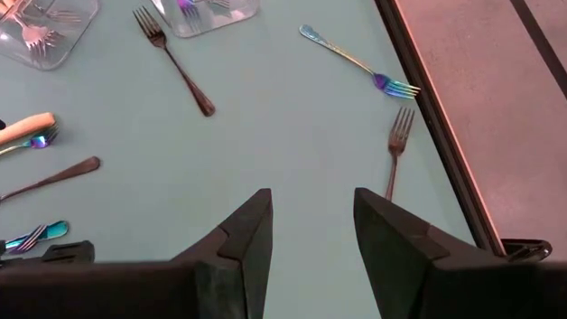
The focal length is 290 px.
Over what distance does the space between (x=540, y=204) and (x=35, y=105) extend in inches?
66.92

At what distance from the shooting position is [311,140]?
0.420 m

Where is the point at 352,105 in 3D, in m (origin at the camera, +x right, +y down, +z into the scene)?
(0.102, -0.080, 0.434)

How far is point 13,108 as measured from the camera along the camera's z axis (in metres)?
0.422

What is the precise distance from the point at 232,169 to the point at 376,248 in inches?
13.28

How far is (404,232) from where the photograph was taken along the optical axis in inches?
2.80

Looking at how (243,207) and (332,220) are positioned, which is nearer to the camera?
(243,207)

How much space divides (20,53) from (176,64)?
0.240 metres

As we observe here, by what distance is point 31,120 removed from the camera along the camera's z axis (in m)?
0.401

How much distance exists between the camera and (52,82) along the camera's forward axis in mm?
433

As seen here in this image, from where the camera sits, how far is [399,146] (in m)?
0.415

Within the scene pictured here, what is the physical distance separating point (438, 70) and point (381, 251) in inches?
61.21

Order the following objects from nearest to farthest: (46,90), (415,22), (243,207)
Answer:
(243,207) < (46,90) < (415,22)

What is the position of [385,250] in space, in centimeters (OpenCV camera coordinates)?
(2.7, 2.4, 7.7)

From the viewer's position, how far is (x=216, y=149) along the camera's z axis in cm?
41.3

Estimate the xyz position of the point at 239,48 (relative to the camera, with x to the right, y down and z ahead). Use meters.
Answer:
(-0.068, -0.172, 0.453)

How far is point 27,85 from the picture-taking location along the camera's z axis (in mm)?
431

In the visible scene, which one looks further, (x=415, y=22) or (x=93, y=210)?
(x=415, y=22)

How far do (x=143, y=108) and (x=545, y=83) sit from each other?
5.811 ft

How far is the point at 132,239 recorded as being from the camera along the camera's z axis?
381mm

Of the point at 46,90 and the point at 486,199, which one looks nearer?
the point at 46,90

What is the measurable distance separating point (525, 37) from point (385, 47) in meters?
1.507

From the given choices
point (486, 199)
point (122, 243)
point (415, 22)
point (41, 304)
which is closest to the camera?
point (41, 304)
